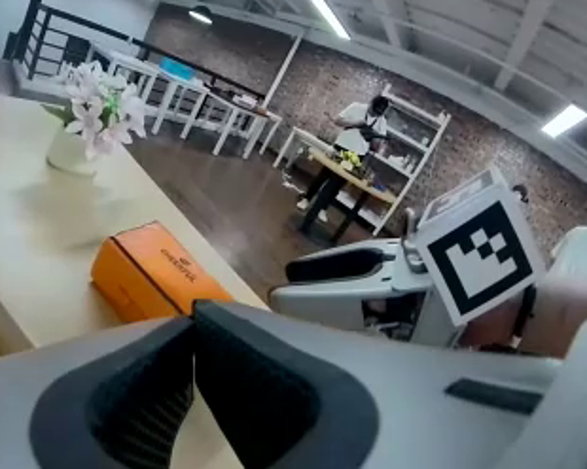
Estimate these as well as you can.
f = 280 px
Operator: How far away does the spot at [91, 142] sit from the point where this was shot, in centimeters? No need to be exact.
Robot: 36 cm
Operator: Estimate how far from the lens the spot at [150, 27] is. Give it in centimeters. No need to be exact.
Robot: 392 cm
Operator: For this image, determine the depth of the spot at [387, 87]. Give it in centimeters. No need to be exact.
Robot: 436 cm
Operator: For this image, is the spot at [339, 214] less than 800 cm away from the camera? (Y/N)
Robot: Y
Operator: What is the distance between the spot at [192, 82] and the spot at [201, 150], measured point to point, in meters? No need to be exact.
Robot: 0.91 m
